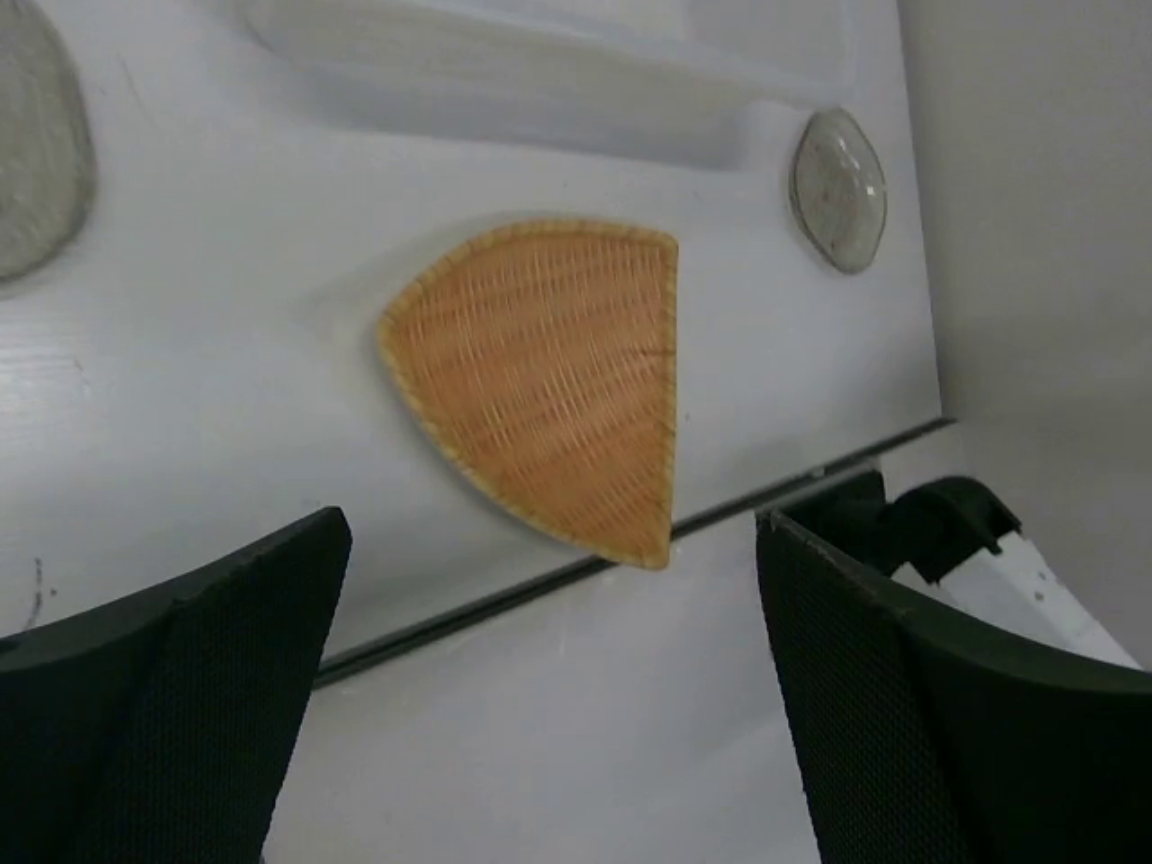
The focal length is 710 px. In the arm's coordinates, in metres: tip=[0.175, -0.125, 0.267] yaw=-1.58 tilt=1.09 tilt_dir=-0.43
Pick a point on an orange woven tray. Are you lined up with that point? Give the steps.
Orange woven tray: at (530, 350)
Where the gripper would land if it went straight down: (250, 494)
Offset right in the image ≈ 0.160 m
Offset up in the image ≈ 0.090 m
Image right, in the arm's axes = (cos(yaw), sin(yaw)) = (cos(-1.58), sin(-1.58)) = (-0.009, -1.000)
Image up, in the arm's axes = (-sin(yaw), cos(yaw)) = (1.000, -0.009)
Move = offset right · image right + offset up · image up = 0.160 · (-0.009, -1.000) + 0.090 · (1.000, -0.009) = (0.089, -0.161) m
Target = tip + move = (0.175, -0.125) + (0.089, -0.161) = (0.264, -0.286) m
Length of the move = √(0.089² + (-0.161)²) = 0.184 m
Lined up (within 0.02 m)? 0.184 ≥ 0.02, so no
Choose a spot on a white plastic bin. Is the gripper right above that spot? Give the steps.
White plastic bin: at (657, 67)
Where the gripper would land if it went straight down: (250, 494)
Offset right in the image ≈ 0.166 m
Offset up in the image ≈ 0.227 m
Image right, in the arm's axes = (cos(yaw), sin(yaw)) = (cos(-1.58), sin(-1.58)) = (-0.009, -1.000)
Image up, in the arm's axes = (-sin(yaw), cos(yaw)) = (1.000, -0.009)
Move = offset right · image right + offset up · image up = 0.166 · (-0.009, -1.000) + 0.227 · (1.000, -0.009) = (0.226, -0.168) m
Target = tip + move = (0.175, -0.125) + (0.226, -0.168) = (0.401, -0.293) m
Length of the move = √(0.226² + (-0.168)²) = 0.282 m
Lined up (within 0.02 m)? 0.282 ≥ 0.02, so no
